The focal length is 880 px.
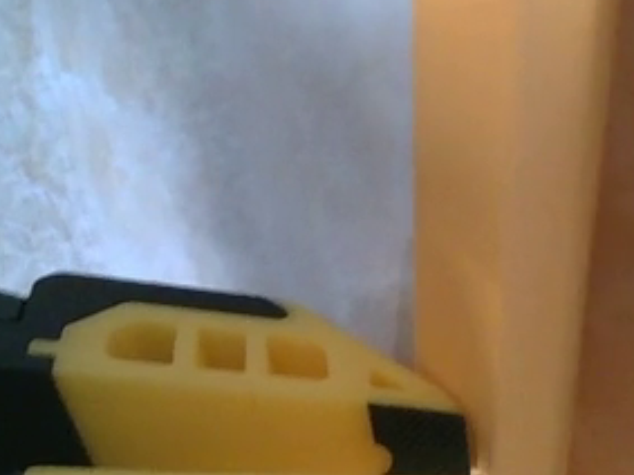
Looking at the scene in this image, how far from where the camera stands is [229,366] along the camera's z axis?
14.4 cm

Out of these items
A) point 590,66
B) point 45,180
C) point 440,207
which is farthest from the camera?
point 45,180

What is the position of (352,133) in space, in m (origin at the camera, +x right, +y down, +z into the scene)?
(0.006, -0.017, 0.145)

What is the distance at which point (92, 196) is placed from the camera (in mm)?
290

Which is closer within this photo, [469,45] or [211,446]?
[469,45]

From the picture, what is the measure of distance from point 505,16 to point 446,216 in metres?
0.033

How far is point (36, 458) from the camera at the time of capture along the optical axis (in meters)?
0.136

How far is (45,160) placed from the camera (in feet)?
1.081

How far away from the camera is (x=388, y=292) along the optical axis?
0.150m

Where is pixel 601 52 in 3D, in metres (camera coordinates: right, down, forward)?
(0.031, -0.020, 0.093)

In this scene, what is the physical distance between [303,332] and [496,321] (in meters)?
0.037

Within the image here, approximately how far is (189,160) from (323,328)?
2.96 inches

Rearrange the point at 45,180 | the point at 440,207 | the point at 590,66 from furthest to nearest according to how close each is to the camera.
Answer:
1. the point at 45,180
2. the point at 440,207
3. the point at 590,66

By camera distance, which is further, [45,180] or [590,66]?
[45,180]

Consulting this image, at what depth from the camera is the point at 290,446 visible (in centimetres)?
13.5

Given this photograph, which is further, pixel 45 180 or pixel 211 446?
pixel 45 180

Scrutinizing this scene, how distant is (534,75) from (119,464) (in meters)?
0.083

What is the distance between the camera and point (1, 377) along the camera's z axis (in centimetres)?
13.0

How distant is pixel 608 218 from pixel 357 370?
5.4 cm

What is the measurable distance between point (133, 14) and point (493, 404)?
133 millimetres

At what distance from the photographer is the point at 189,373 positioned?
133mm

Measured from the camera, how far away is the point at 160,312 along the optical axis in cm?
14.5

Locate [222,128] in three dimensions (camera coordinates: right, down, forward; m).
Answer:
(-0.019, -0.022, 0.188)
